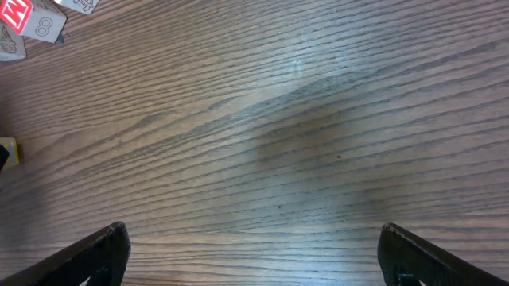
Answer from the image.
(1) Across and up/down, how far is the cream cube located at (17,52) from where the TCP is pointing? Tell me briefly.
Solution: That's 9.3 inches left and 1.8 inches up.
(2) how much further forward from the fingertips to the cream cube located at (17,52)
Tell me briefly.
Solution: 7.8 inches.
